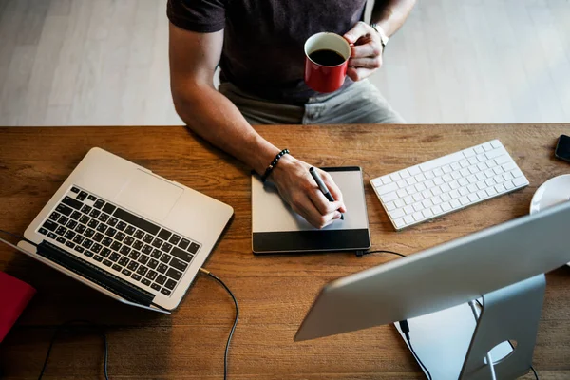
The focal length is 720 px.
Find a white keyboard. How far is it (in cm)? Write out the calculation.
Pixel: (448, 183)
Edge pixels: (382, 202), (515, 164)
Size in pixels = sqrt((515 - 382)**2 + (202 - 164)**2) = 138 px
True size ~ 27.3 cm
Depth = focal length * true size / size in pixels = 720 * 27.3 / 138 = 142.4 cm
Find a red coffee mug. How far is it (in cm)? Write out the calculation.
Pixel: (326, 71)
Edge pixels: (323, 91), (329, 33)
Size in pixels = sqrt((329 - 323)**2 + (91 - 33)**2) = 58 px
True size ~ 11.1 cm
Depth = focal length * true size / size in pixels = 720 * 11.1 / 58 = 137.8 cm
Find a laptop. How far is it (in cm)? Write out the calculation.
Pixel: (126, 232)
Edge pixels: (35, 218), (214, 245)
Size in pixels = sqrt((214 - 35)**2 + (245 - 218)**2) = 181 px
True size ~ 34.0 cm
Depth = focal length * true size / size in pixels = 720 * 34.0 / 181 = 135.2 cm
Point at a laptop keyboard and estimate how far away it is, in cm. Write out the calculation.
Pixel: (121, 241)
Edge pixels: (52, 211), (185, 270)
Size in pixels = sqrt((185 - 52)**2 + (270 - 211)**2) = 145 px
True size ~ 27.2 cm
Depth = focal length * true size / size in pixels = 720 * 27.2 / 145 = 135.1 cm
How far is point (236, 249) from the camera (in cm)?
135.6
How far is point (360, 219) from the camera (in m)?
1.38
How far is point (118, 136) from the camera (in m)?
1.49
